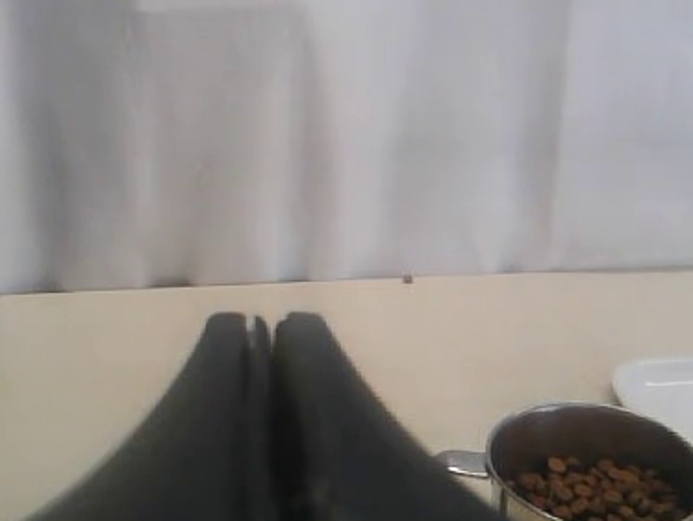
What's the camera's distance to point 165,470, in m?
About 0.077 meters.

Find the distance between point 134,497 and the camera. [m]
About 0.072 meters.

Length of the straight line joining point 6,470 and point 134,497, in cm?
About 46.4 centimeters.

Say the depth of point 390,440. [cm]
About 8.7 centimeters.

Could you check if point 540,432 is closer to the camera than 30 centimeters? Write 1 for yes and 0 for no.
0

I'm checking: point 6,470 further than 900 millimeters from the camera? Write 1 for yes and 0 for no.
0

